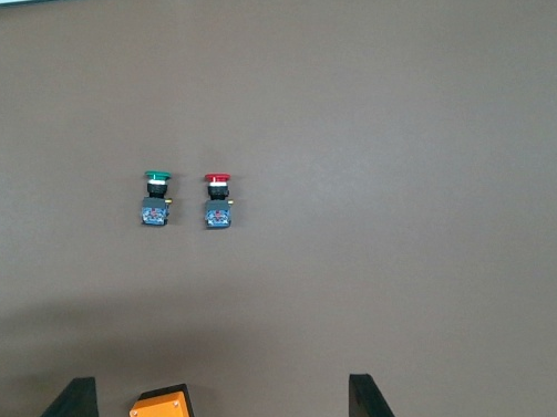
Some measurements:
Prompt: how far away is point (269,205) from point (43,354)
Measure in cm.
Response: My estimate is 41.5 cm.

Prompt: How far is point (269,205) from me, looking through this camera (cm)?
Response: The camera is 64.9 cm from point (269,205).

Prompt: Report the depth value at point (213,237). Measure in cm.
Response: 64.3 cm from the camera.

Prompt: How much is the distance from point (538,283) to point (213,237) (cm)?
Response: They're about 50.0 cm apart.

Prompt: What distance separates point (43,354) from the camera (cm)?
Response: 62.2 cm or so.

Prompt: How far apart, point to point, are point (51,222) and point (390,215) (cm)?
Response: Around 51.4 cm.

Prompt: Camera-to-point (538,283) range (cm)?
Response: About 66.8 cm from the camera.

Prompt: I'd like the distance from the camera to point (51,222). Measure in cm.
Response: Maybe 62.9 cm.

